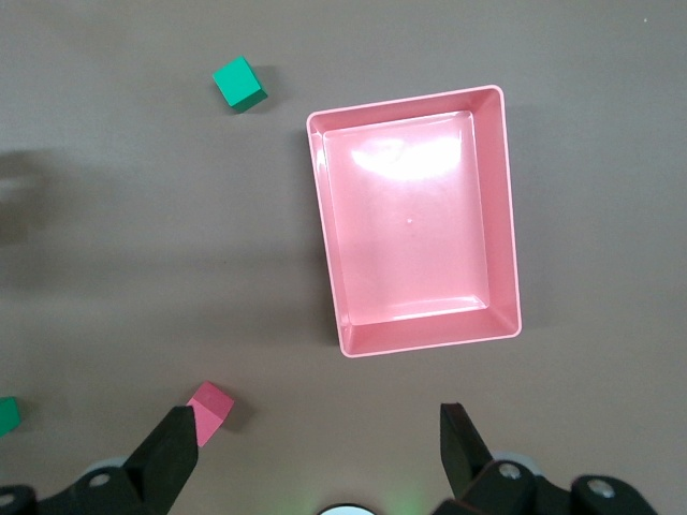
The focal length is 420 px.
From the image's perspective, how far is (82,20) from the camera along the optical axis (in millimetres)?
592

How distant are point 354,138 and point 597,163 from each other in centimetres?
35.4

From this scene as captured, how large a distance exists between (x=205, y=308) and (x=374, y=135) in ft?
1.231

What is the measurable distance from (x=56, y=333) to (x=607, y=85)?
0.930m

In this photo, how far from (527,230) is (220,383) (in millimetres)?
545

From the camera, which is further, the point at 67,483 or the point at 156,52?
the point at 67,483

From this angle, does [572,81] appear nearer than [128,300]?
Yes

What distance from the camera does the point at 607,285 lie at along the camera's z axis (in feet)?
2.066

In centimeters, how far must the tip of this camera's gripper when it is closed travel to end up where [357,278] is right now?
48.3

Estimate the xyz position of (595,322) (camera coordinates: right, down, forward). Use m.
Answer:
(0.387, 0.098, 0.641)

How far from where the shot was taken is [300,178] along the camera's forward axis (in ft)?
2.035

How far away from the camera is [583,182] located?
60.4 cm

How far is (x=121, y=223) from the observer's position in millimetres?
644

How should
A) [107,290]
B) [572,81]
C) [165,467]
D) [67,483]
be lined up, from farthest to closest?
[67,483]
[107,290]
[572,81]
[165,467]

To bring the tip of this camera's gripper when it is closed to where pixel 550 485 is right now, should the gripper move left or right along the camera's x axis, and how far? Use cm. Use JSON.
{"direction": "right", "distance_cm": 6.2}

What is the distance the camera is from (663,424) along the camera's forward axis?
666 mm

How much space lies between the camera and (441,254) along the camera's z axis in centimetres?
63.2

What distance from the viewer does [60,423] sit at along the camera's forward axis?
71.4cm

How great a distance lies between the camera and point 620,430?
0.672 metres

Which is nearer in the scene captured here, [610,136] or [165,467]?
[165,467]

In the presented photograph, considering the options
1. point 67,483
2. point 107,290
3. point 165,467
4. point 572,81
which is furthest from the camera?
point 67,483

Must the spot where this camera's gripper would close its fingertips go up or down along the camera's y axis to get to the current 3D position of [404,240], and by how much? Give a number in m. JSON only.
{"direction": "up", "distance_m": 0.088}

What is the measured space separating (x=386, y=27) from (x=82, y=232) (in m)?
0.556

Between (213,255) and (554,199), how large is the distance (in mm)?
523

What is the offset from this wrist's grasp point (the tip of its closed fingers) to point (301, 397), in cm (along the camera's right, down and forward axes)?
(-6.4, 16.9, 52.1)

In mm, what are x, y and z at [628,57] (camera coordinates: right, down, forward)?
(391, -280, 570)

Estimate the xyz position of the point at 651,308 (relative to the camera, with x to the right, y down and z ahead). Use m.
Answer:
(0.469, 0.076, 0.633)
